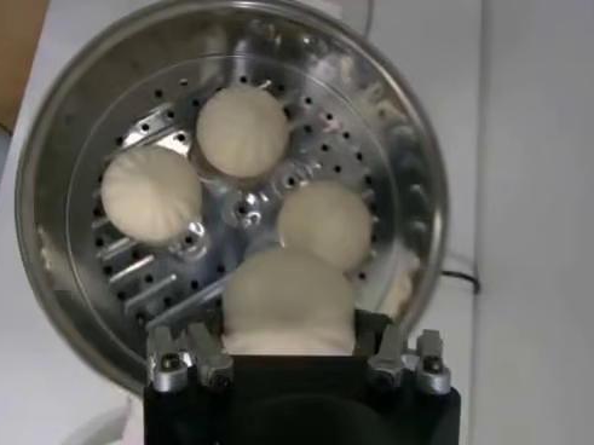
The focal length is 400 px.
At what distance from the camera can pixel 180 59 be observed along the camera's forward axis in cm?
34.3

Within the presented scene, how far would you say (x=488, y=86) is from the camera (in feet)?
1.918

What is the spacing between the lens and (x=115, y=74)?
0.994 ft

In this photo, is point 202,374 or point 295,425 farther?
point 202,374

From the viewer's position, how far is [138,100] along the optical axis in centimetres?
33.6

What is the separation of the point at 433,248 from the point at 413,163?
0.223 ft

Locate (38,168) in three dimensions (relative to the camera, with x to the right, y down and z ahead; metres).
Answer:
(-0.175, -0.036, 0.254)

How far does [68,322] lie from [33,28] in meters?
1.358

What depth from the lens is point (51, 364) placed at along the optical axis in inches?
16.41

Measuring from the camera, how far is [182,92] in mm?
346

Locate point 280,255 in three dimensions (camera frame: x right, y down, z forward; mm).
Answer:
(-11, 20, 240)

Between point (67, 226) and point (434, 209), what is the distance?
0.276 metres

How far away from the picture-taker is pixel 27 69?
3.812 ft

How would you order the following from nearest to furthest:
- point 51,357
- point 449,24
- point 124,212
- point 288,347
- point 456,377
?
point 288,347 → point 124,212 → point 51,357 → point 456,377 → point 449,24

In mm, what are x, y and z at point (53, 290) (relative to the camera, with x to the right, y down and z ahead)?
(-155, 44, 241)

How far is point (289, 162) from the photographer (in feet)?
1.148

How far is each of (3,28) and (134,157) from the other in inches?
51.82

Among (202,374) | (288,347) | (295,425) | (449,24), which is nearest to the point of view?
(295,425)

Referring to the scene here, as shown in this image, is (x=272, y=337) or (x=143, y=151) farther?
(x=143, y=151)

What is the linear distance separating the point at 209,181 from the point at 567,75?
50.2cm

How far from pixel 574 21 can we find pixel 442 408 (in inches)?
24.53

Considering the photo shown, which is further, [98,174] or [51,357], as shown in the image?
[51,357]

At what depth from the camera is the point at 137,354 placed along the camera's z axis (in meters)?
0.292
